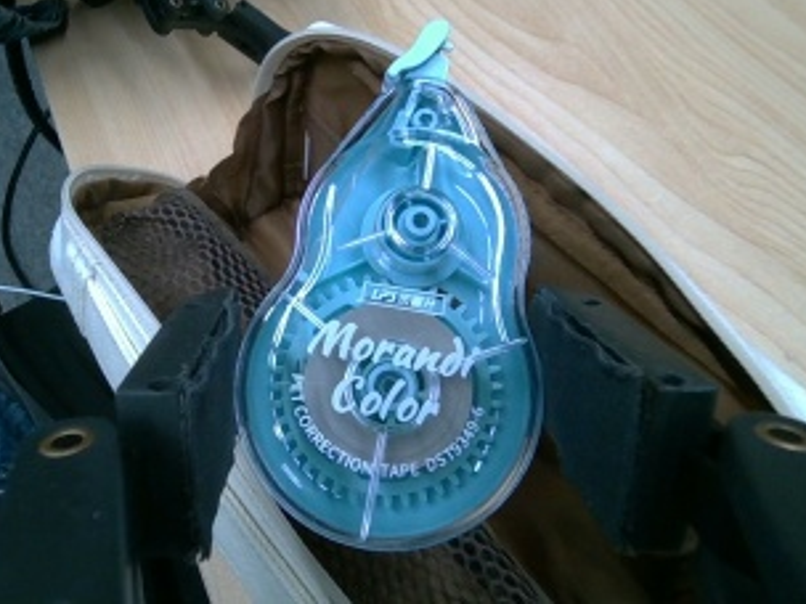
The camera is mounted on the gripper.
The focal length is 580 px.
Operator: What depth would a depth sensor at the camera report for the correction tape dispenser (inches)? A rough figure will do. Answer in JSON.
Robot: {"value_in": 3}
Operator: Before the grasp: does the correction tape dispenser fit within a 2 inches grip aperture? Answer in JSON.
Robot: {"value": true}
